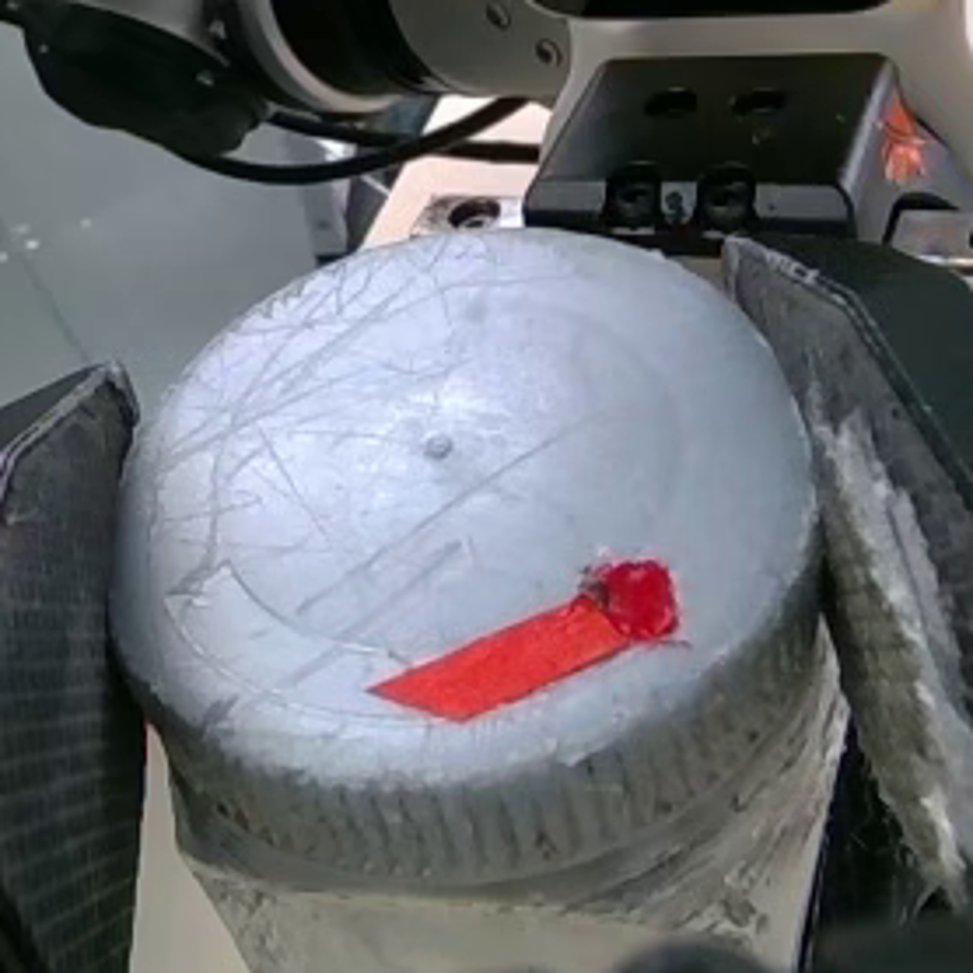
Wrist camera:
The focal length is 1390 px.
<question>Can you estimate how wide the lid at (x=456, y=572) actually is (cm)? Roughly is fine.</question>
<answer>To fit around the lid at (x=456, y=572), the fingers should spread 4 cm.</answer>
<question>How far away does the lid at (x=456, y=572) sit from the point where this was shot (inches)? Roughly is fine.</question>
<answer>Looking through the camera, the lid at (x=456, y=572) is about 3 in away.</answer>
